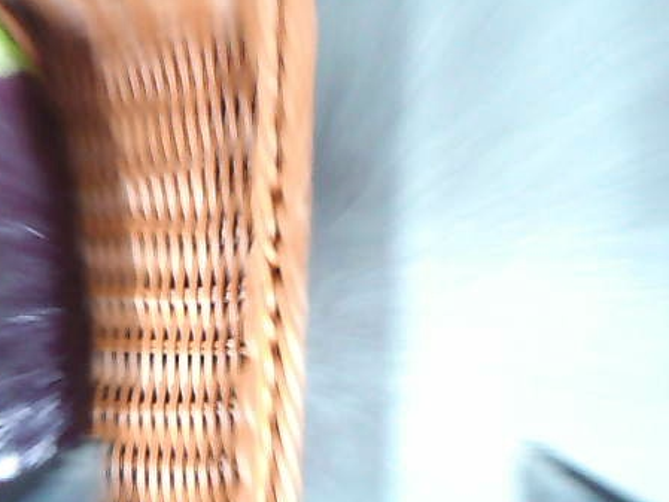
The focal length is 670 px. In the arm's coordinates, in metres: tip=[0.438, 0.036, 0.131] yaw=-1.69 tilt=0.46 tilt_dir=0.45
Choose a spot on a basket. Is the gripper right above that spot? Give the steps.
Basket: pixel (181, 70)
Going straight down, the gripper lands at: (403, 401)
Error right in the image ≈ -0.075 m
Error up in the image ≈ 0.116 m
Image right, in the arm's axes = (cos(yaw), sin(yaw)) = (cos(-1.69), sin(-1.69)) = (-0.119, -0.993)
Image up, in the arm's axes = (-sin(yaw), cos(yaw)) = (0.993, -0.119)
Move = error right × image right + error up × image up = -0.075 × (-0.119, -0.993) + 0.116 × (0.993, -0.119) = (0.124, 0.061) m
Target = tip + move = (0.438, 0.036) + (0.124, 0.061) = (0.562, 0.097) m
Distance to move = √(0.124² + 0.061²) = 0.138 m
Lined up (within 0.02 m)? 0.138 ≥ 0.02, so no
